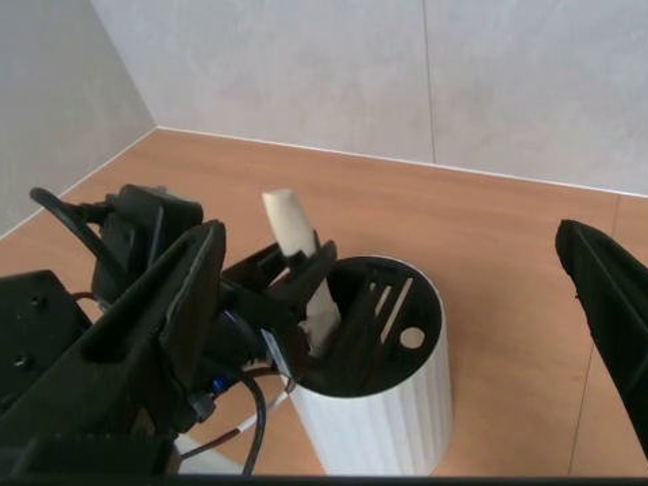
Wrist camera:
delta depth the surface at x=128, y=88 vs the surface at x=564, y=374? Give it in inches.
24.7
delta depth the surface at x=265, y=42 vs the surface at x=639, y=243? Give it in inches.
8.5
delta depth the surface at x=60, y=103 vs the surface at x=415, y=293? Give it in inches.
23.2
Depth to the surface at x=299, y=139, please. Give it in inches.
35.5
